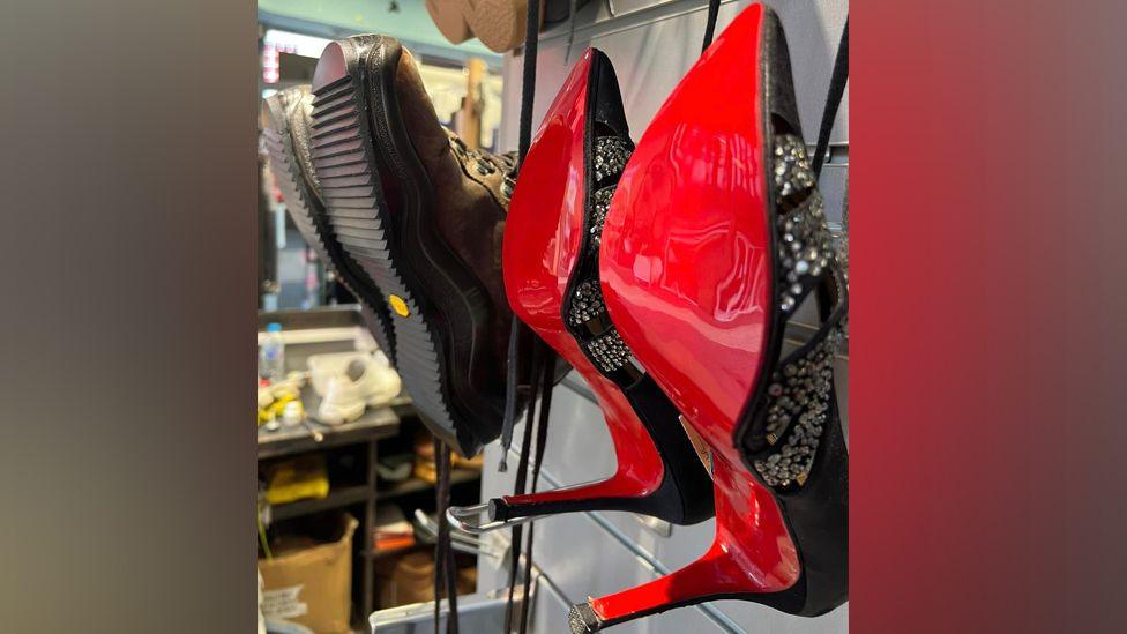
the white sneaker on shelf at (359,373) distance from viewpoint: 193 centimeters
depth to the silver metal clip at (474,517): 45 centimeters
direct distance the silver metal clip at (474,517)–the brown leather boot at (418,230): 17 centimeters
